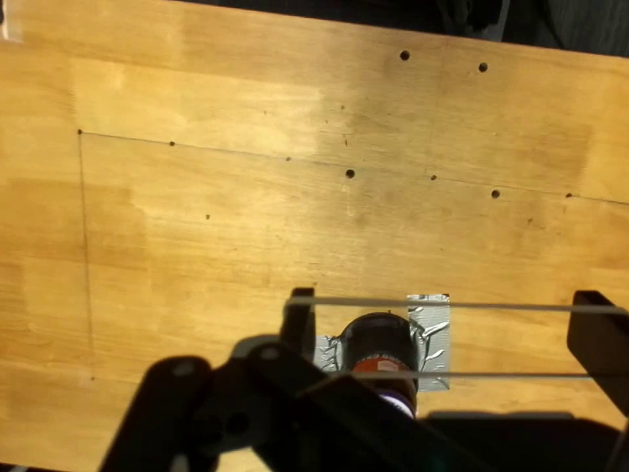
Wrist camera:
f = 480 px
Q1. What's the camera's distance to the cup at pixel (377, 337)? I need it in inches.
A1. Approximately 20.5 in

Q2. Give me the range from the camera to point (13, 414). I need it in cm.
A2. Approximately 67.5 cm

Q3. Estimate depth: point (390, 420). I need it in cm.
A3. Approximately 8.5 cm

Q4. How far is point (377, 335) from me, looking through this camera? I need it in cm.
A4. Approximately 52.6 cm

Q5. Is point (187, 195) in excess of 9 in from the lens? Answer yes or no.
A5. Yes

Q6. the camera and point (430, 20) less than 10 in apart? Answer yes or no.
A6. No

